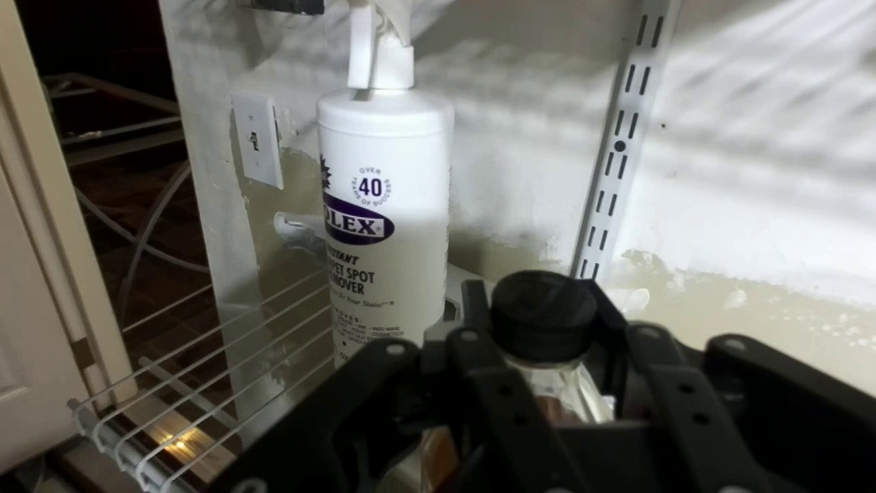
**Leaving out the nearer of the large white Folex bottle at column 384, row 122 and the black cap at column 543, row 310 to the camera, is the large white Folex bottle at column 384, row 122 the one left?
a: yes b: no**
a

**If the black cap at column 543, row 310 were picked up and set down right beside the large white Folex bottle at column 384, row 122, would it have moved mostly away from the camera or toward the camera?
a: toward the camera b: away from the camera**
b

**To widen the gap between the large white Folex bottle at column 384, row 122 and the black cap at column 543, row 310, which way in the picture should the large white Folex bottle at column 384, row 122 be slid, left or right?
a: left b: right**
a

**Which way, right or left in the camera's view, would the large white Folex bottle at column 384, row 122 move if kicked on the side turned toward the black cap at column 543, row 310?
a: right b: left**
b

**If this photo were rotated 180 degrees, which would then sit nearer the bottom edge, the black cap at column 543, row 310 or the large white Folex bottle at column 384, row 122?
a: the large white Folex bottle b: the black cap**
a

